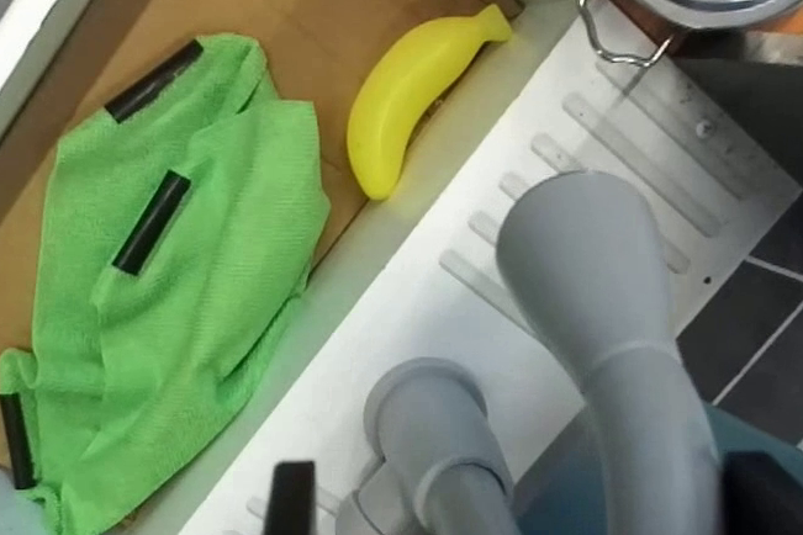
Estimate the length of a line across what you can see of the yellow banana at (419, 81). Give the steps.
Actual size: about 8.5 cm
Opposite edges: (352, 170), (471, 15)
Size in the image = sqrt((471 - 352)^2 + (170 - 15)^2) = 195 px
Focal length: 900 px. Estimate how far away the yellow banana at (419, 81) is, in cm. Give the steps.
Distance from the camera = focal length * actual size / size in the image = 900 * 8.5 / 195 = 39.2 cm
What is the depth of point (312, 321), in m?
0.396
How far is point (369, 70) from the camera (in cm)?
41.8
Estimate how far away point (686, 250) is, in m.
0.366
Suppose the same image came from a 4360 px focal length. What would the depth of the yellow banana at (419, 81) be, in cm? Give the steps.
Distance from the camera = focal length * actual size / size in the image = 4360 * 8.5 / 195 = 190.1 cm
